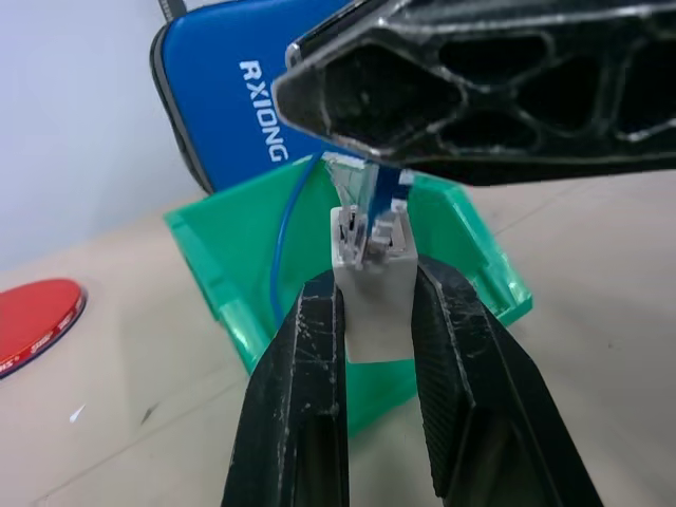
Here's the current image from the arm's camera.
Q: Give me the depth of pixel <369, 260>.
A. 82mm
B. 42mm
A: A.
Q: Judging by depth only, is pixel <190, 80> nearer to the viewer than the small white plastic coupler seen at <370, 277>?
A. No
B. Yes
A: A.
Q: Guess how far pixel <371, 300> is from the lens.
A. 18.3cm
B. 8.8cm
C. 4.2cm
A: B.
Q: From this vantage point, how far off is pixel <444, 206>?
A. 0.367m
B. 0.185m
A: B.
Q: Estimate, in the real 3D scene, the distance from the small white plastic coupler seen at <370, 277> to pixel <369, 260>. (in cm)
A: 0.4cm.
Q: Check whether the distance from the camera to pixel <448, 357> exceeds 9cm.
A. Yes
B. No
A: B.
